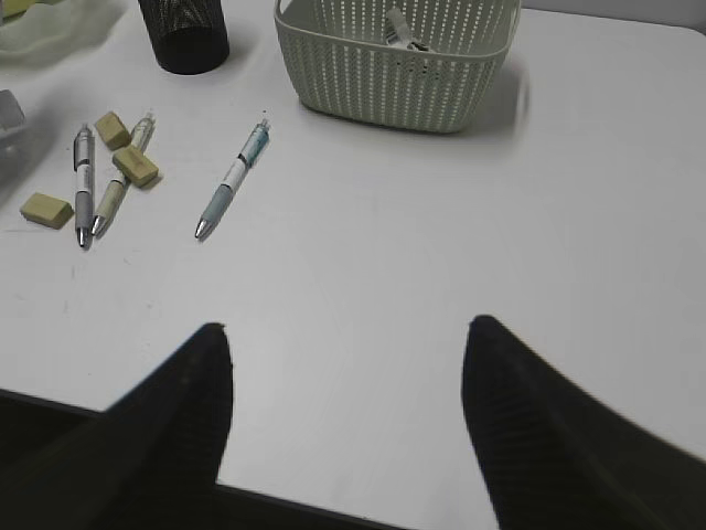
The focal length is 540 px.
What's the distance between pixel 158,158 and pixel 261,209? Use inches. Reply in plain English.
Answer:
Pixel 158,158 and pixel 261,209 sit about 4.5in from each other.
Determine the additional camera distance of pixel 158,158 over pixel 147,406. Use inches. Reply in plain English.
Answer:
The extra depth of pixel 158,158 over pixel 147,406 is 15.7in.
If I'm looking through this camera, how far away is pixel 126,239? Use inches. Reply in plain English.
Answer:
The distance from the camera to pixel 126,239 is 16.7in.
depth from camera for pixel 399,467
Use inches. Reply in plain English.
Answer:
The depth of pixel 399,467 is 12.6in.
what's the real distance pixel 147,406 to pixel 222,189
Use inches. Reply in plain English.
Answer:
Going straight from pixel 147,406 to pixel 222,189 covers 15.0in.
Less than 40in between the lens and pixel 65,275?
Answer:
yes
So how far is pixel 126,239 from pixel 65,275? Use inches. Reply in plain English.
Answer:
The Euclidean distance from pixel 126,239 to pixel 65,275 measures 1.9in.
